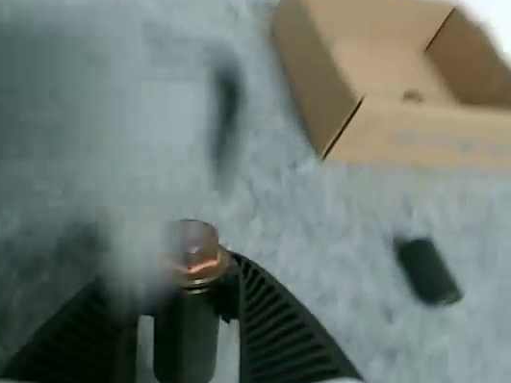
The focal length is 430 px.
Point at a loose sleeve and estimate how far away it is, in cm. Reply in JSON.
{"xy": [428, 270], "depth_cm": 21.6}
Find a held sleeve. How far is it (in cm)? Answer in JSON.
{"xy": [185, 328], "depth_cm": 11.1}
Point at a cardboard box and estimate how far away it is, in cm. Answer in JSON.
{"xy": [415, 141], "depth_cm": 26.9}
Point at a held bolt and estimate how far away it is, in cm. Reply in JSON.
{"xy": [188, 252], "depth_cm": 10.9}
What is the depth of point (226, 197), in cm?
23.3
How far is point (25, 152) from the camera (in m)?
0.22
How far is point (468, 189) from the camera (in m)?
0.29
